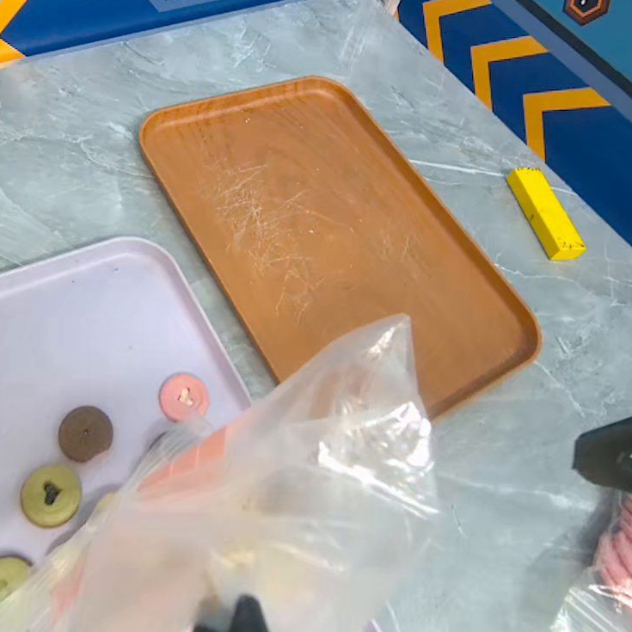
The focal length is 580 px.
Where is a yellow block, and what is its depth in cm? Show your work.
Location: (544, 213)
Edge pixels: (521, 168), (571, 259)
Span in the image = sqrt((571 - 521)**2 + (259 - 168)**2) = 104 px
Real span ~ 9.3 cm
Depth = focal length * real span / span in the image = 580 * 9.3 / 104 = 51.9 cm
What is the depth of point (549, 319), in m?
0.470
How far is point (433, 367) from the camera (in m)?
0.416
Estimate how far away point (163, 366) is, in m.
0.370
